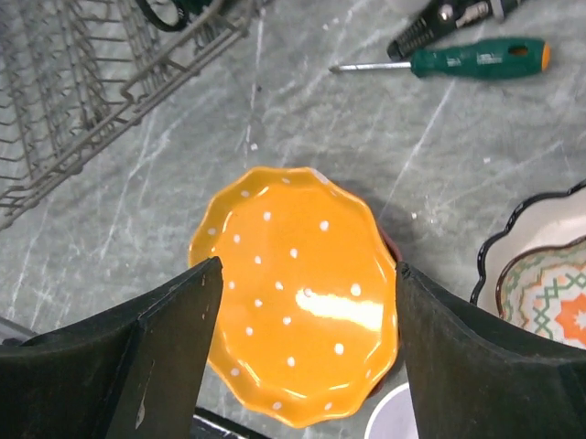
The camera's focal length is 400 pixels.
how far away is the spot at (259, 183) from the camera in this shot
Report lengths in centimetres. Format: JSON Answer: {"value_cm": 31.9}
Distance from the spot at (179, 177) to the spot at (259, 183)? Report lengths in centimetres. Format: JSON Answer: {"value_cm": 13.8}
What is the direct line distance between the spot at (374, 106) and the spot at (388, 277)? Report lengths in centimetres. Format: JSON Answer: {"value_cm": 13.9}
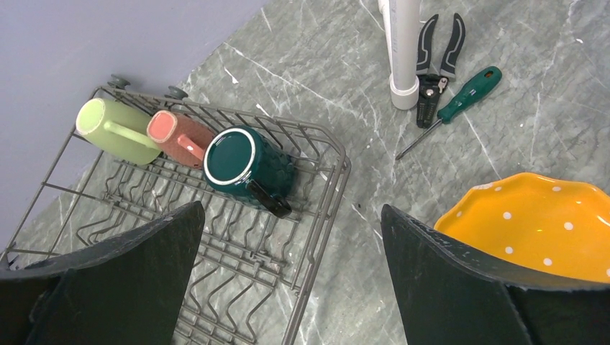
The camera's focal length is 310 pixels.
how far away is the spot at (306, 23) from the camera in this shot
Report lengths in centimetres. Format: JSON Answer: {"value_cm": 51.6}
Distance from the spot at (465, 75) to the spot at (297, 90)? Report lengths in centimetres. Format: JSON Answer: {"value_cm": 23.3}
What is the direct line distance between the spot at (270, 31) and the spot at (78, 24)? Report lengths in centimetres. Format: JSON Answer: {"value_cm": 28.0}
